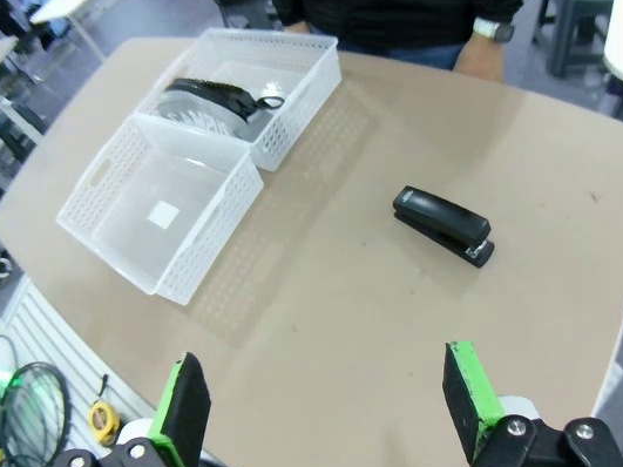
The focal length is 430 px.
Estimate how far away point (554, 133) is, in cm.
50.4
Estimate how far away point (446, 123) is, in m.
0.542
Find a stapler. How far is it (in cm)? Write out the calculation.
Pixel: (444, 225)
Opposite edges: (399, 193), (493, 250)
Size in the image = √((493 − 399)² + (250 − 193)²) = 110 px
True size ≈ 11.9 cm
Depth = focal length × true size / size in the image = 430 × 11.9 / 110 = 46.5 cm
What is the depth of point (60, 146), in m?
0.752
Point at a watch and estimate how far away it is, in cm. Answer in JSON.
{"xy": [488, 34], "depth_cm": 57.9}
